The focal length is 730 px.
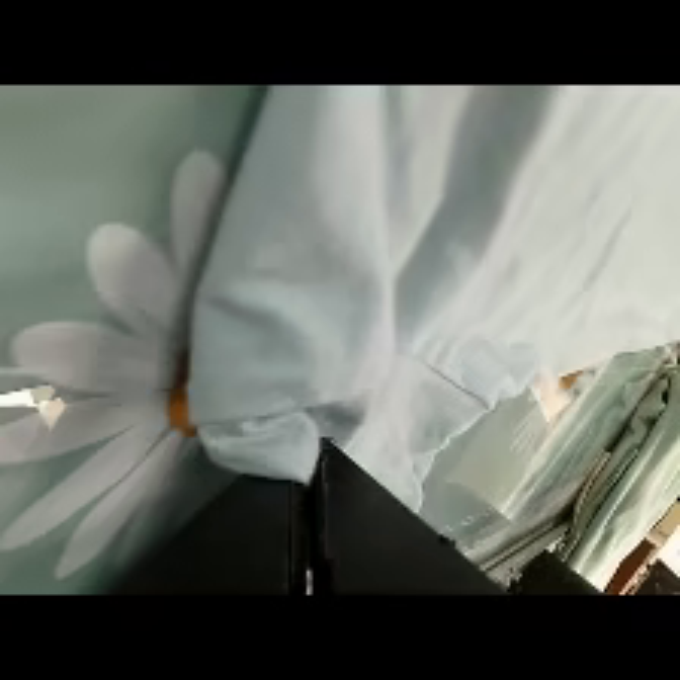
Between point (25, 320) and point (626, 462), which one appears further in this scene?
point (626, 462)

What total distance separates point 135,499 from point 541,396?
0.29 metres

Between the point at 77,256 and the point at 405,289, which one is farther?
the point at 405,289

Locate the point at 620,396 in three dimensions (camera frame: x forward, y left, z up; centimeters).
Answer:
(62.4, -26.1, -3.8)

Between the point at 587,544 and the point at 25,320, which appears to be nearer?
the point at 25,320

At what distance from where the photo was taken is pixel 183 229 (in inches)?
5.72

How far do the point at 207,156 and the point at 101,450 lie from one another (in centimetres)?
7.1

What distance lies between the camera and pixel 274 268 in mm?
153

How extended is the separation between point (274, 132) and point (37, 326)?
58mm

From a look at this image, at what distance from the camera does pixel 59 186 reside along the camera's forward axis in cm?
11.9

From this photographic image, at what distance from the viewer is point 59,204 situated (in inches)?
4.78

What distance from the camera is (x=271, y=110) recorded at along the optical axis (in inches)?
5.53

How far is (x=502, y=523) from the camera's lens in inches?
22.04

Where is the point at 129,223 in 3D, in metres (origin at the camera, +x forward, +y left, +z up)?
(0.135, 0.035, 0.024)

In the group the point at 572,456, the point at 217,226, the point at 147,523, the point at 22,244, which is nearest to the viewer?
the point at 22,244

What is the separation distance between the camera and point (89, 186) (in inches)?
4.88

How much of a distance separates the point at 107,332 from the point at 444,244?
3.85 inches

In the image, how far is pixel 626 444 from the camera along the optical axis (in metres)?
0.73

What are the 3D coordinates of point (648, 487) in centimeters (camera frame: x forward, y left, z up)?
(73.4, -33.4, -13.7)

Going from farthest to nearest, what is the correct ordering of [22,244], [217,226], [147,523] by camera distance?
[147,523] → [217,226] → [22,244]

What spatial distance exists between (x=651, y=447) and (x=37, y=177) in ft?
2.34

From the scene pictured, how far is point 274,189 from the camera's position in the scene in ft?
0.48

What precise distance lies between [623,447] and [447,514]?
1.296ft
